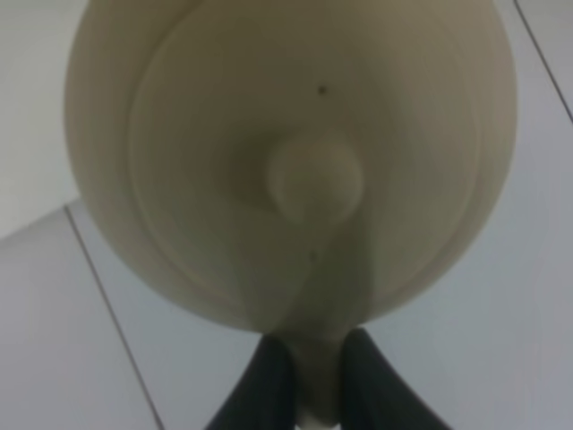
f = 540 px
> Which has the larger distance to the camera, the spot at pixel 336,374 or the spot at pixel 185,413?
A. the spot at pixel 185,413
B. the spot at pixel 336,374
A
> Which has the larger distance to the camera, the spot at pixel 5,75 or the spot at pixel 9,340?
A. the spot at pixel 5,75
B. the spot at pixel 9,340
B
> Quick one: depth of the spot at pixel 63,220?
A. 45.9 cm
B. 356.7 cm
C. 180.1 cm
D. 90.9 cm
A
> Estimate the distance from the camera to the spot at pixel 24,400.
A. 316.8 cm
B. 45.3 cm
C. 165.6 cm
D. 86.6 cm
B
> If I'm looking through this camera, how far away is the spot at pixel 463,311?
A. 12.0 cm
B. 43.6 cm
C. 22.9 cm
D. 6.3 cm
B
